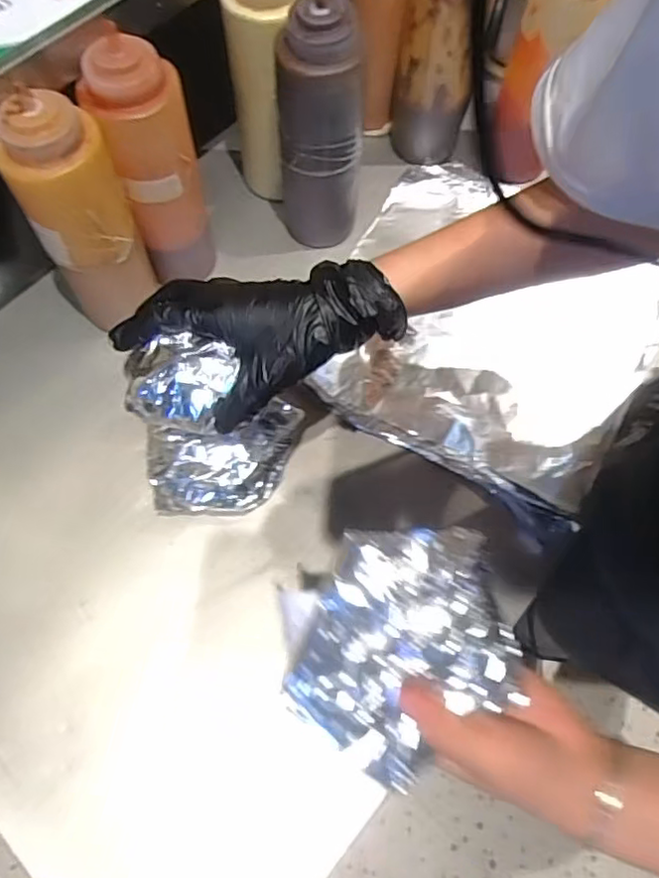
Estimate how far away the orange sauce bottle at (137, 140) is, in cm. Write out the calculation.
Edges: (103, 34), (212, 272)
Real size ≈ 22.4 cm
Size in pixels = √((212 - 103)² + (272 - 34)²) = 262 px
Focal length ≈ 640 px
Distance = focal length × real size / size in pixels = 640 × 22.4 / 262 = 54.7 cm
